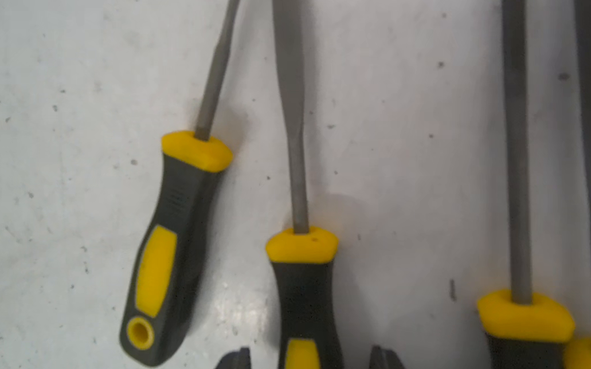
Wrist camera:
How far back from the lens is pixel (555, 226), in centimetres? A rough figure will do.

8

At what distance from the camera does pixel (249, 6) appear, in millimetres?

97

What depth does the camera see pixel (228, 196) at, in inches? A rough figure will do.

4

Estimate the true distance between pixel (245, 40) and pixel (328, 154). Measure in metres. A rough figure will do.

0.04

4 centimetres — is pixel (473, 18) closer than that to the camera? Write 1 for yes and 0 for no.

0

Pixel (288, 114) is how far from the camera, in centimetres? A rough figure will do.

10

